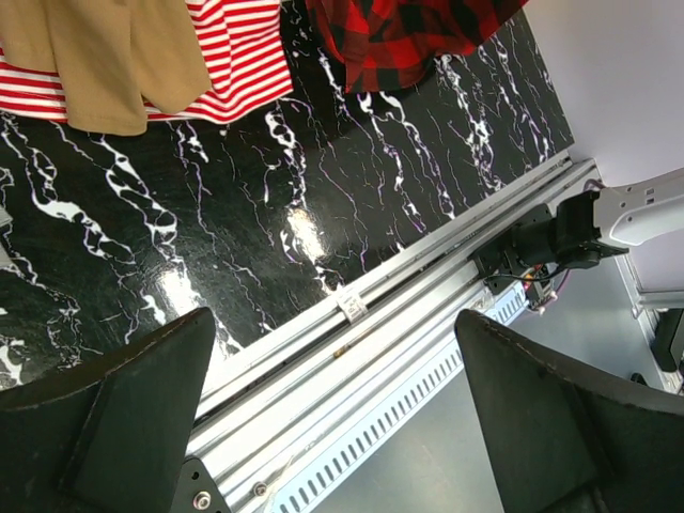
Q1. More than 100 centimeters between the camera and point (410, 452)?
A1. nope

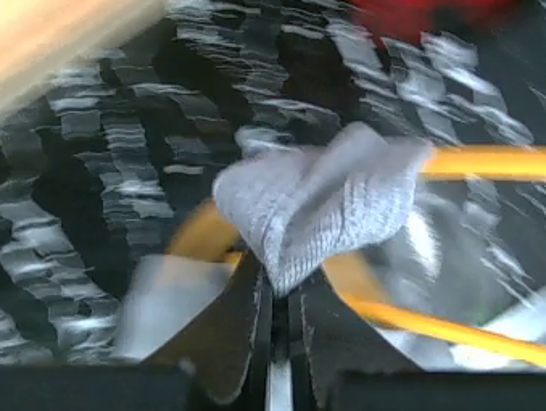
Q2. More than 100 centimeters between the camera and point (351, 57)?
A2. nope

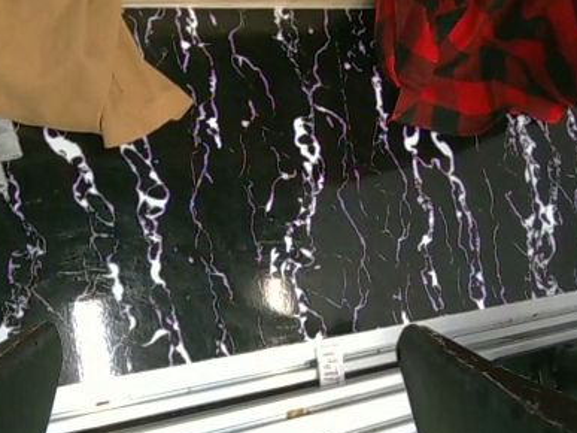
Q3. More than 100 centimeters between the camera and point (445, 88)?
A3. nope

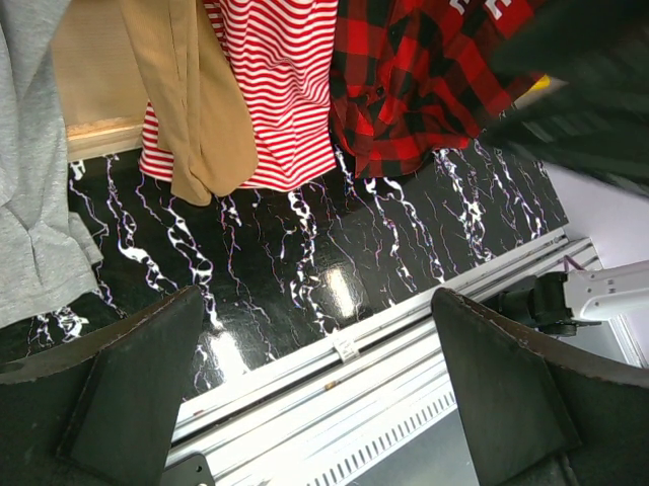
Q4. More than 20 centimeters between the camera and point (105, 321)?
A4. yep

